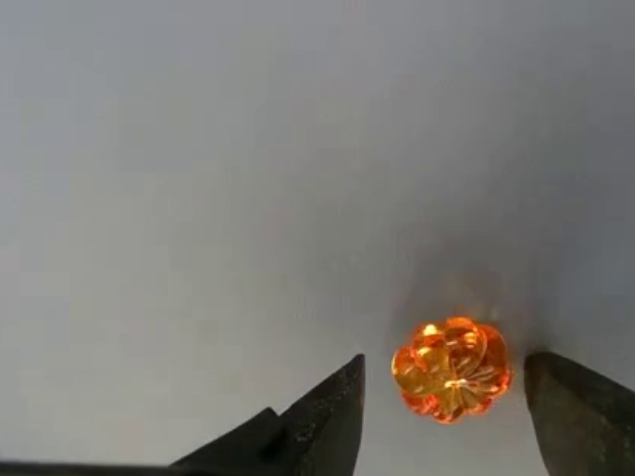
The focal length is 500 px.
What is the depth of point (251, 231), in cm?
11.5
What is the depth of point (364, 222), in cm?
10.7
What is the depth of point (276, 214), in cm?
11.2
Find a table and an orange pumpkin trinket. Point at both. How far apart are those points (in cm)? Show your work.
Table: at (205, 184), depth ≈ 11.3 cm
Orange pumpkin trinket: at (450, 370), depth ≈ 10.3 cm
Difference across the image ≈ 6.8 cm
Depth difference = 11.3 - 10.3 = 1.0 cm
Distance = sqrt(difference across the image^2 + depth difference^2) = sqrt(6.8^2 + 1.0^2) = 6.9 cm
